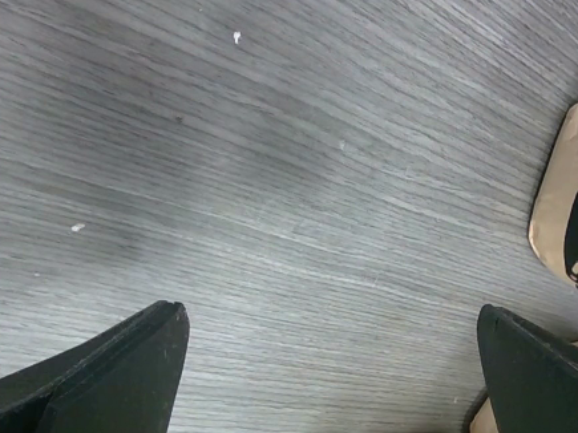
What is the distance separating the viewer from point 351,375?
0.738ft

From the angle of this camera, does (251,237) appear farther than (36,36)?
Yes

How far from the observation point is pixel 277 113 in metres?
0.168

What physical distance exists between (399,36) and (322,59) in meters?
0.028

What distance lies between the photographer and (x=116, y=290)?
0.171 metres

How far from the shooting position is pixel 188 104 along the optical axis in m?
0.157

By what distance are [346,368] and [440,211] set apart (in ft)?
0.258

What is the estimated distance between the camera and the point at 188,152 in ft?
0.533

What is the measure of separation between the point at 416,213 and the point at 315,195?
46 millimetres

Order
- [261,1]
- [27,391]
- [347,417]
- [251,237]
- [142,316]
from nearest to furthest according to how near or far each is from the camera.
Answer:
[27,391] < [142,316] < [261,1] < [251,237] < [347,417]

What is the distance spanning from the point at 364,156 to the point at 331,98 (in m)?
0.025

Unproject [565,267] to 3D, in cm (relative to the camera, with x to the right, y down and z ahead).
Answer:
(12.2, 2.2, 21.8)

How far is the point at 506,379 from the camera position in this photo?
4.62 inches

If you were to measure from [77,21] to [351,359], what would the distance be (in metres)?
0.159

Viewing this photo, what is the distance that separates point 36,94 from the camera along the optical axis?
143 mm

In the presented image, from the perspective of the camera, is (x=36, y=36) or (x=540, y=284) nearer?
(x=36, y=36)

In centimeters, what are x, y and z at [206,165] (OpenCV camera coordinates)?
(-2.5, -1.6, 16.6)

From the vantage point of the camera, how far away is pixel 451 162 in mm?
200

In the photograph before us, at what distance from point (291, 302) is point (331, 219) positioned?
0.035m

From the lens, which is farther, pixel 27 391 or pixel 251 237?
pixel 251 237

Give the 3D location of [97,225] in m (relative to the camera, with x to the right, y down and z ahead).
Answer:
(-0.056, 0.003, 0.161)

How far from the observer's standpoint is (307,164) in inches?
7.02

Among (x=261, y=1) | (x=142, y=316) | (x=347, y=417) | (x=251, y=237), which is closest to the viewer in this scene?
(x=142, y=316)
